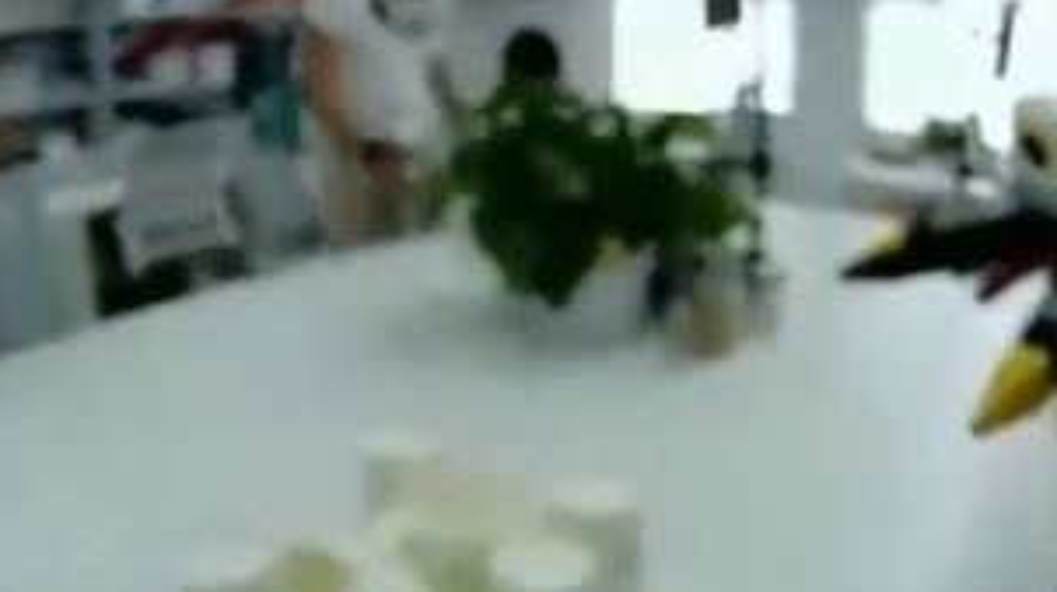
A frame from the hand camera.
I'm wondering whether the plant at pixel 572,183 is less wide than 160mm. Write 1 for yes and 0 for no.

0

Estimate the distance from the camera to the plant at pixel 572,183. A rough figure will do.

It's 748mm away.

